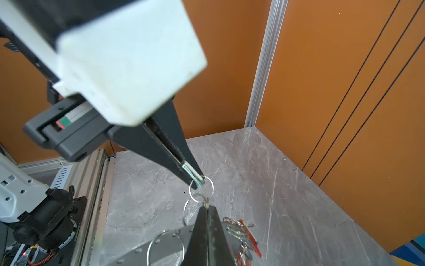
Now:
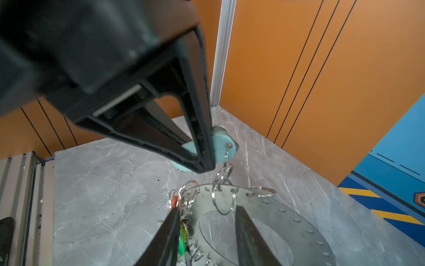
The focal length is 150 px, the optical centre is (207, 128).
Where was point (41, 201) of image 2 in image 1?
[103, 188]
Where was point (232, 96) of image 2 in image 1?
[269, 119]
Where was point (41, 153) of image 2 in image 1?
[109, 151]
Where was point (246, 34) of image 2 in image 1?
[288, 60]
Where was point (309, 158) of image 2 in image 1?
[352, 207]
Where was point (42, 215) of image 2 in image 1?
[102, 200]
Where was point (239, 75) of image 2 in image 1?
[277, 100]
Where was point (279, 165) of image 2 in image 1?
[310, 205]
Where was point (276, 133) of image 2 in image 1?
[314, 168]
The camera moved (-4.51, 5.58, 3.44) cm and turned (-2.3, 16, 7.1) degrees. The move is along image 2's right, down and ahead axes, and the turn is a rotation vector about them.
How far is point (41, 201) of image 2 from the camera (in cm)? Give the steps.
In image 1: (103, 188)
Lens distortion: small, but non-square pixels can throw off triangulation
Depth ≈ 37.6 cm
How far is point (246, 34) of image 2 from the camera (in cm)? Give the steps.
In image 1: (288, 60)
Lens distortion: small, but non-square pixels can throw off triangulation
Depth ≈ 61.2 cm
